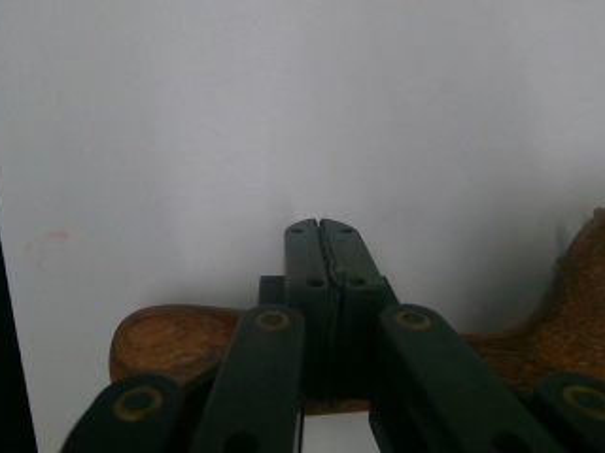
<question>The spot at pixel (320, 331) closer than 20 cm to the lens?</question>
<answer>yes</answer>
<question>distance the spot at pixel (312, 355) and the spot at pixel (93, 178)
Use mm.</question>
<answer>I'd say 90 mm.</answer>
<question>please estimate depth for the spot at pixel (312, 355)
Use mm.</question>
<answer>It's 77 mm away.</answer>
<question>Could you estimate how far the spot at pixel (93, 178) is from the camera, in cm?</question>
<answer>About 12.3 cm.</answer>
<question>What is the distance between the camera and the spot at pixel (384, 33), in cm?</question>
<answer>It's about 12.8 cm away.</answer>
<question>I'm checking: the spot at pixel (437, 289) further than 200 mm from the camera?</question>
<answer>no</answer>
